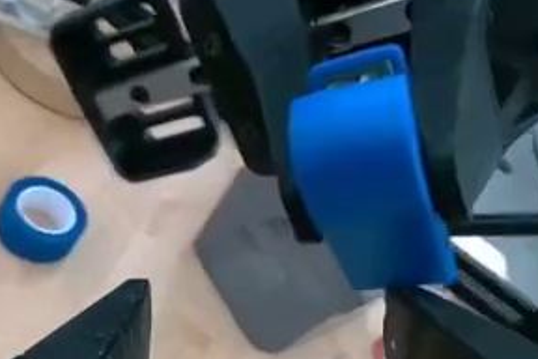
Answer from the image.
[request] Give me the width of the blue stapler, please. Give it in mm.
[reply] 18 millimetres.
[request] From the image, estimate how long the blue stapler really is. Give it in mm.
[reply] 39 millimetres.
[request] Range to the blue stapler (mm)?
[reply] 86 millimetres.
